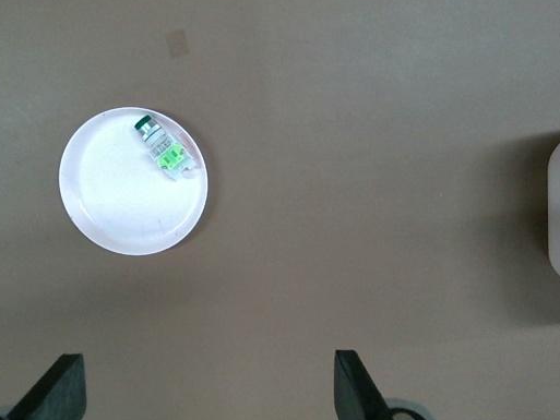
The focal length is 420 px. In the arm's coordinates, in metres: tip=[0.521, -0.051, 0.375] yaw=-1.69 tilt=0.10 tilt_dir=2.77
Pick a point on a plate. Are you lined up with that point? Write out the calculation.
Plate: pixel (120, 199)
Spot straight below the gripper: (238, 194)
Gap right in the image ≈ -0.152 m
Gap up in the image ≈ -0.003 m
Image right, in the arm's axes = (cos(yaw), sin(yaw)) = (cos(-1.69), sin(-1.69)) = (-0.119, -0.993)
Image up, in the arm's axes = (-sin(yaw), cos(yaw)) = (0.993, -0.119)
Move = gap right × image right + gap up × image up = -0.152 × (-0.119, -0.993) + (-0.003) × (0.993, -0.119) = (0.015, 0.151) m
Target = tip + move = (0.521, -0.051) + (0.015, 0.151) = (0.536, 0.100) m
Distance to move = √(0.015² + 0.151²) = 0.152 m
Lined up (within 0.02 m)? 0.152 ≥ 0.02, so no
